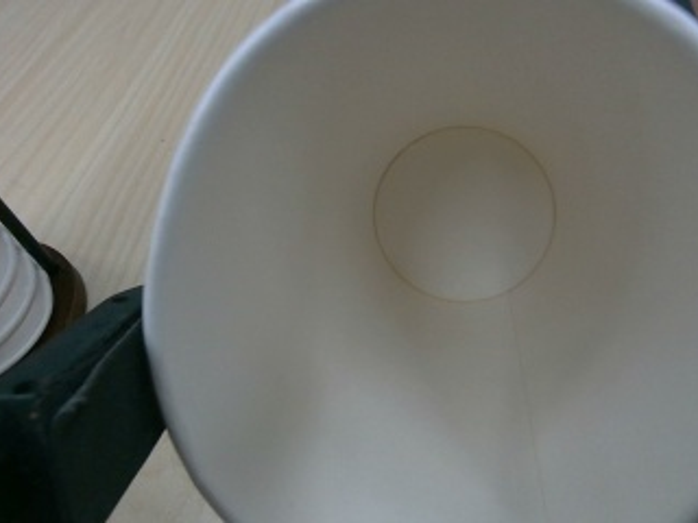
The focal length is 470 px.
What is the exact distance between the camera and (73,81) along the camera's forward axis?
371mm

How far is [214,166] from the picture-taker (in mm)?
62

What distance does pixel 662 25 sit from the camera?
5.1cm

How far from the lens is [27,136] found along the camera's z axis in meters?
0.334

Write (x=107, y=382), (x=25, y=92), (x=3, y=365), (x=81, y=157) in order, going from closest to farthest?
(x=107, y=382) < (x=3, y=365) < (x=81, y=157) < (x=25, y=92)

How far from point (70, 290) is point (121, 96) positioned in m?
0.180

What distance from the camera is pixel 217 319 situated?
6.9 centimetres

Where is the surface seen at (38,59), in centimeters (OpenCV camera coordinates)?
(-25.6, -16.6, 39.5)

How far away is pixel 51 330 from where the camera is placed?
8.85 inches

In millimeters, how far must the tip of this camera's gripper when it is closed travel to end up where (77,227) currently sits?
240

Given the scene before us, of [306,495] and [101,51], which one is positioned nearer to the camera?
[306,495]

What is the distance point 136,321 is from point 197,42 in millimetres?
386

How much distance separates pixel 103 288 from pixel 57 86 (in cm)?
21.5

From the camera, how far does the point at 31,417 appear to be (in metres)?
0.050

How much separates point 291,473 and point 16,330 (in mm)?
193

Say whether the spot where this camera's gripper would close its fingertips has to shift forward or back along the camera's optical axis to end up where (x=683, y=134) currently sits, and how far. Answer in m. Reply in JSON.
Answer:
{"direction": "back", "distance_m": 0.056}

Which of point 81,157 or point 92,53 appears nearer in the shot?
point 81,157

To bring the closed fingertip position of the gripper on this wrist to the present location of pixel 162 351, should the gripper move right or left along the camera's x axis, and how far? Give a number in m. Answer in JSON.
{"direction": "left", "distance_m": 0.039}

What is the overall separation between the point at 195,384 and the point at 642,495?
6.2 centimetres

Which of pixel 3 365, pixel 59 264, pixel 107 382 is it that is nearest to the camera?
pixel 107 382

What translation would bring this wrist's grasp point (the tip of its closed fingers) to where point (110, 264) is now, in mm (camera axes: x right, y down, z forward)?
(-144, -5, 147)

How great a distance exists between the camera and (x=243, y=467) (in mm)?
68

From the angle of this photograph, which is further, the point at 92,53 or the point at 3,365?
the point at 92,53

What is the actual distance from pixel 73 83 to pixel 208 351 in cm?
38.8

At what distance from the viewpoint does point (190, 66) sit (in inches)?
14.49

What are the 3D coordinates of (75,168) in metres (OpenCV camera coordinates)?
(-0.176, -0.060, 0.308)

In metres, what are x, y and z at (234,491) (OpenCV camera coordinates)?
(-0.016, 0.032, 0.065)
